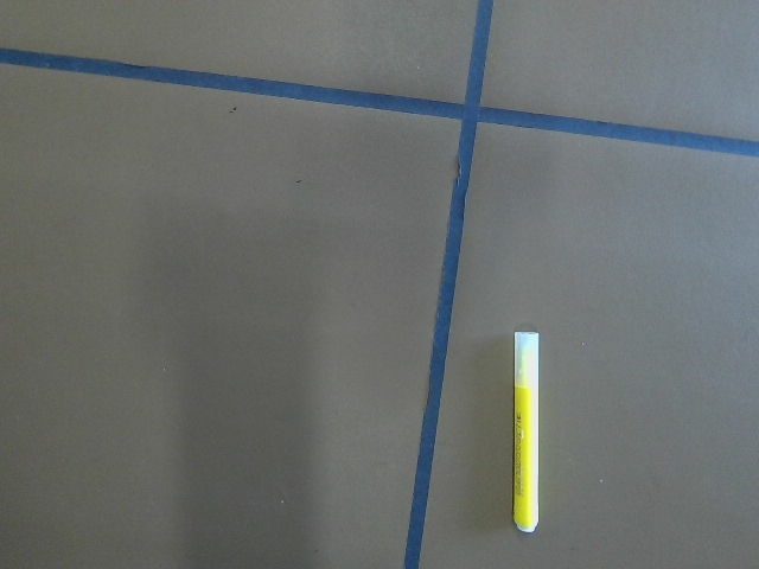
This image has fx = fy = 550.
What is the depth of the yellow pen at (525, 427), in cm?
37.0
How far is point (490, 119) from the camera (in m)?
0.37
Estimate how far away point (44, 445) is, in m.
0.38
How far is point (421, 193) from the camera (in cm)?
37.2
